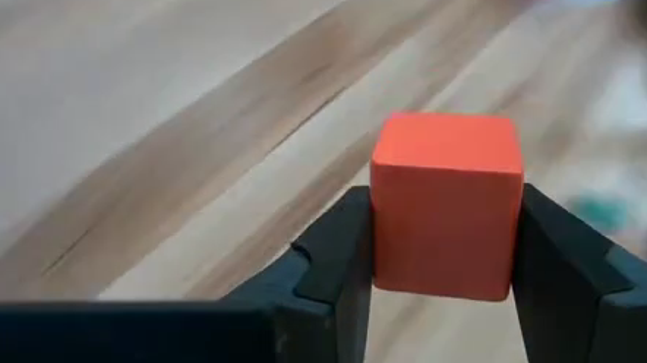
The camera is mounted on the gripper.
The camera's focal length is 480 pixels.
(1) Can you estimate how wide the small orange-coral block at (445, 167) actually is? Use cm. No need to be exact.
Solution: 3 centimeters
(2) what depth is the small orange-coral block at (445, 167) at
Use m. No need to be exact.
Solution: 0.09 meters
